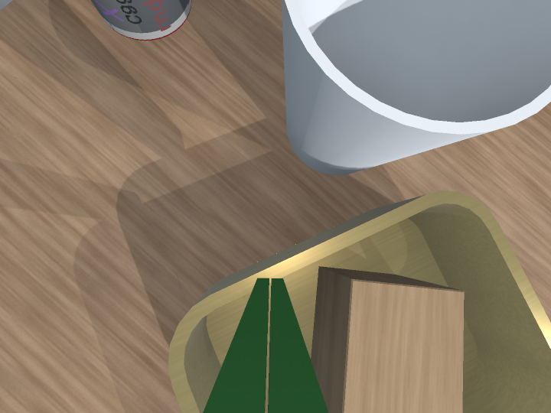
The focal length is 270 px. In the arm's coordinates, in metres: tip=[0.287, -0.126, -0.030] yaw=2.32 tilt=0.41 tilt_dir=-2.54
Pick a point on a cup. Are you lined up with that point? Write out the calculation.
Cup: pixel (408, 75)
Going straight down, the gripper lands at: (264, 274)
Offset right in the image ≈ 0.066 m
Offset up in the image ≈ 0.101 m
Image right, in the arm's axes = (cos(yaw), sin(yaw)) = (cos(2.32), sin(2.32)) = (-0.681, 0.732)
Image up, in the arm's axes = (-sin(yaw), cos(yaw)) = (-0.732, -0.681)
Move = offset right × image right + offset up × image up = 0.066 × (-0.681, 0.732) + 0.101 × (-0.732, -0.681) = (-0.119, -0.020) m
Goal = tip + move = (0.287, -0.126) + (-0.119, -0.020) = (0.168, -0.146) m
Distance to move = √((-0.119)² + (-0.020)²) = 0.121 m
Lined up (within 0.02 m)? 0.121 ≥ 0.02, so no
